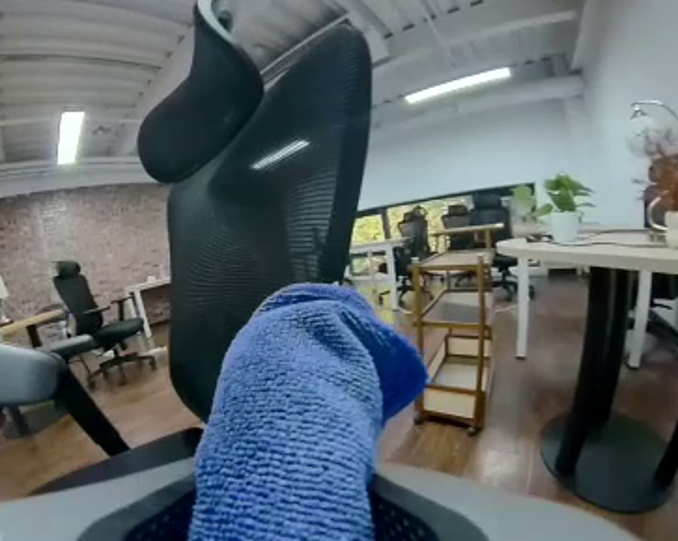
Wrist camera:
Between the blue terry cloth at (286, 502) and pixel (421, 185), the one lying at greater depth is pixel (421, 185).
